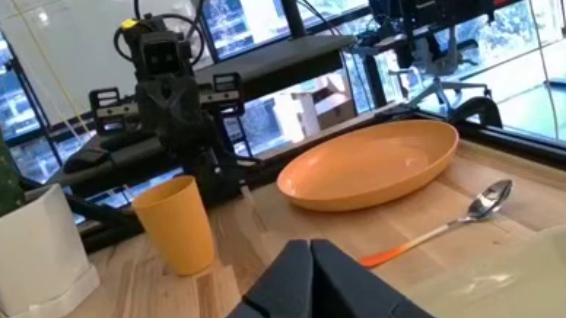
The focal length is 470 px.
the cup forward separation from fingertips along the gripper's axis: 0.385 meters
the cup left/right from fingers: 0.127 meters left
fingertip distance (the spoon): 0.429 meters
